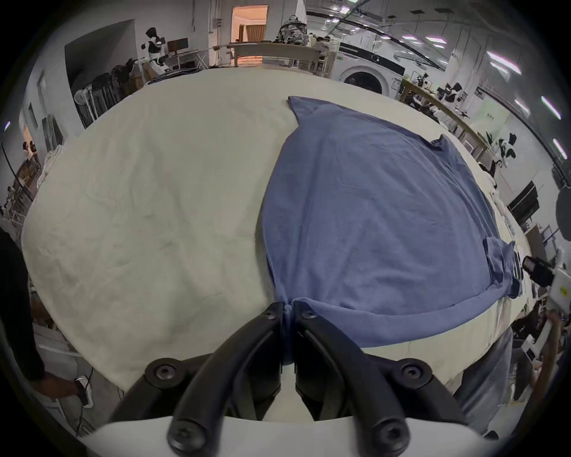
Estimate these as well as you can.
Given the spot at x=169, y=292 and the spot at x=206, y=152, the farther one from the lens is the spot at x=206, y=152.
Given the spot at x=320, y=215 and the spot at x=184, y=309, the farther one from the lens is the spot at x=320, y=215.
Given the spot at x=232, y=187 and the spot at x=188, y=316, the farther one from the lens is the spot at x=232, y=187.
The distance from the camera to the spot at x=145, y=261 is 0.128 m.
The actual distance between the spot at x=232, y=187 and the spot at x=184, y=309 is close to 0.134 m.
